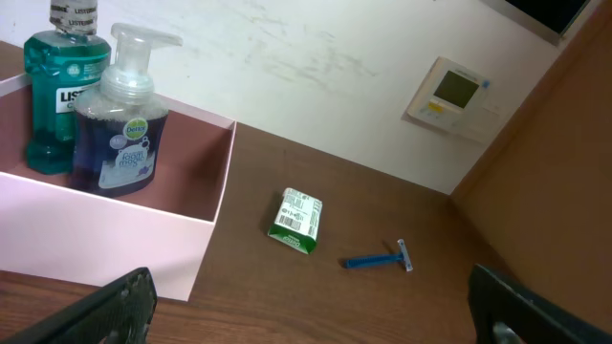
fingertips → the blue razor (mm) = 317
